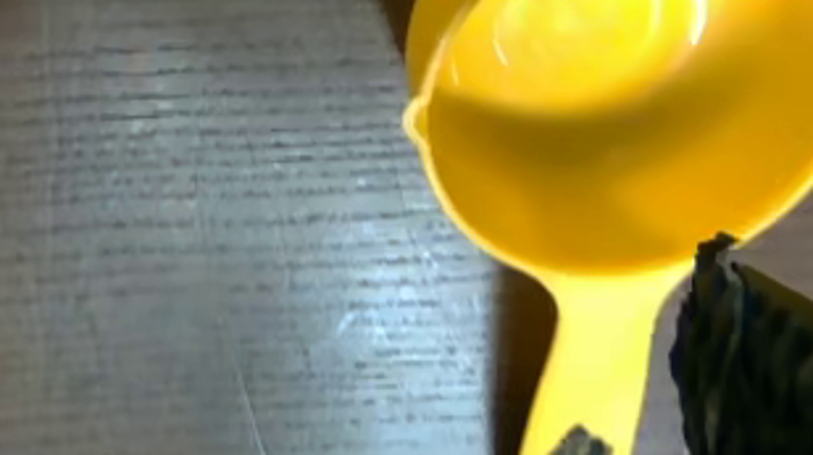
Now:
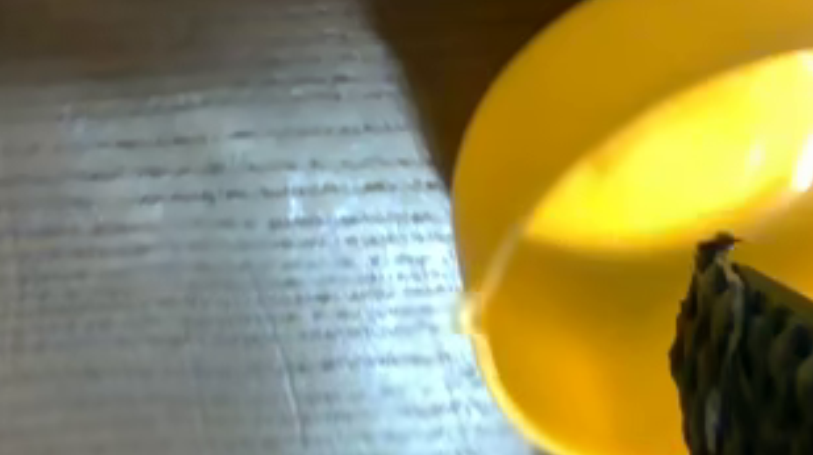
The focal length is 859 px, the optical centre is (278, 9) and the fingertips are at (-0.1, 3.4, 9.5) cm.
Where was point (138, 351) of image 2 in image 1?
[155, 204]
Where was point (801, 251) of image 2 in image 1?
[693, 101]
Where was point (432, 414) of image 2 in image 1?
[400, 264]
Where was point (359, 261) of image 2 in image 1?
[334, 126]
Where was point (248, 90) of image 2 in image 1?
out of view
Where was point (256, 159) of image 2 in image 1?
[252, 38]
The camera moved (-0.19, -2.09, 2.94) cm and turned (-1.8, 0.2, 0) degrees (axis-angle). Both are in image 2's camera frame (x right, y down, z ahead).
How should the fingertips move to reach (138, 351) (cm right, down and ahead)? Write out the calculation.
Same point in image 1: (155, 204)
Lens distortion: small
Without the rotation = (155, 204) rotated by (1.8, -0.2, 0) degrees = (153, 176)
Parallax in y = 176 - 351 = -175 px
Pixels from centre = 176 - 9 = 167 px
Depth = (focal length * move down - pixels from centre * move ahead) / parallax = (859 * (-2.09) - 167 * 2.94) / (-175) = (-1795.31 - 490.98) / (-175) = -2286.29 / (-175) = 13.1 cm
Right of the camera = (x - centre x) * depth / focal length = (138 - 278) * 13.1 / 859 = -2.1 cm
Down from the camera = (y - centre y) * depth / focal length = (351 - 9) * 13.1 / 859 = 5.2 cm
From the fingertips = (right, down, depth) - fingertips = (-2.1, 5.2, 13.1) - (-0.1, 3.4, 9.5) = (-2.0, 1.8, 3.6) cm
Between the fingers? no
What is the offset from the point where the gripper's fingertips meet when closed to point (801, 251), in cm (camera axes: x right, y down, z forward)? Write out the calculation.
Same point in image 1: (693, 101)
Lens distortion: small
Without the rotation = (693, 101) rotated by (1.8, -0.2, 0) degrees = (688, 74)
Parallax in y = 74 - 251 = -177 px
Pixels from centre = 74 - 9 = 65 px
Depth = (focal length * move down - pixels from centre * move ahead) / parallax = (859 * (-2.09) - 65 * 2.94) / (-177) = (-1795.31 - 191.1) / (-177) = -1986.41 / (-177) = 11.2 cm
Right of the camera = (x - centre x) * depth / focal length = (801 - 278) * 11.2 / 859 = 6.8 cm
Down from the camera = (y - centre y) * depth / focal length = (251 - 9) * 11.2 / 859 = 3.2 cm
From the fingertips = (right, down, depth) - fingertips = (6.8, 3.2, 11.2) - (-0.1, 3.4, 9.5) = (6.9, -0.2, 1.7) cm
Between the fingers? no
